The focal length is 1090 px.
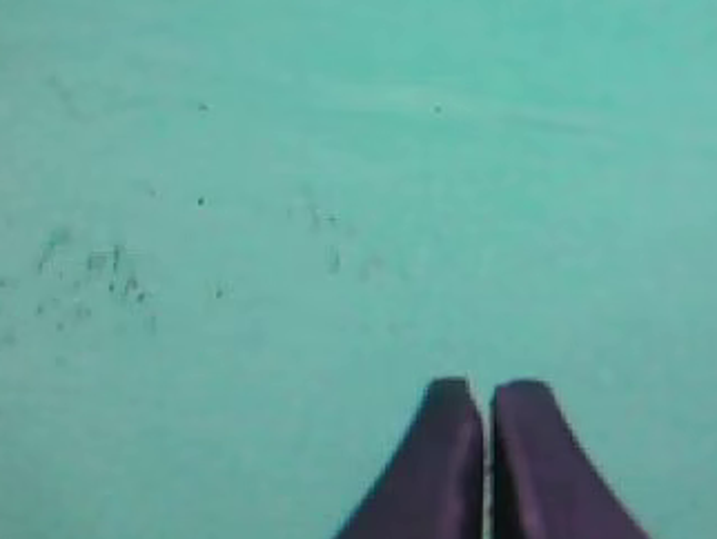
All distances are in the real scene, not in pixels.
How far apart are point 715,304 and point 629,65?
12.8 centimetres

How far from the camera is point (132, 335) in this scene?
12.73 inches

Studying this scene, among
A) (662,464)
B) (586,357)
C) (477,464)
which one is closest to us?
(477,464)

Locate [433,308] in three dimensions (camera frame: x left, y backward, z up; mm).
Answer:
(-22, -323, -11)

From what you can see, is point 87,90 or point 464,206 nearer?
point 464,206

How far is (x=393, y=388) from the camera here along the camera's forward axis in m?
0.303

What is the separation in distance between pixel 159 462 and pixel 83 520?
22 millimetres

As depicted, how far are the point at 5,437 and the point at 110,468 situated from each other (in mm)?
30

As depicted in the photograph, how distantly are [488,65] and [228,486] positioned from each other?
0.660 ft

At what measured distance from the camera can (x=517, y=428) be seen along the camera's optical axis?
0.339 ft

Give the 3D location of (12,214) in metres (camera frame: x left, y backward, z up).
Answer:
(0.109, -0.364, 0.018)

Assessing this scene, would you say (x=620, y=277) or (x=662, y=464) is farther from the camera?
(x=620, y=277)

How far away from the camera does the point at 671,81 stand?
401 mm

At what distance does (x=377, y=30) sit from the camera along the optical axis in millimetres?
436

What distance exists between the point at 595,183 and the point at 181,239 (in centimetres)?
13.5

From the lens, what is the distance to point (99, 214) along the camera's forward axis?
362mm

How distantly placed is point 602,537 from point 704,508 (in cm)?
20.0

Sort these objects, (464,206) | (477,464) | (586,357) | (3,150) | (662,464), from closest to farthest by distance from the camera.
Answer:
(477,464), (662,464), (586,357), (464,206), (3,150)

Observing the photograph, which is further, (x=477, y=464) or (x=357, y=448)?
(x=357, y=448)

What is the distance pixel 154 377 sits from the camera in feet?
1.021

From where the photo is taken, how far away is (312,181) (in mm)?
368

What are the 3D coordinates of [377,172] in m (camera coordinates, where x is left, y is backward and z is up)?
(-0.006, -0.371, 0.033)

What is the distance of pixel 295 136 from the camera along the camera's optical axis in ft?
1.270
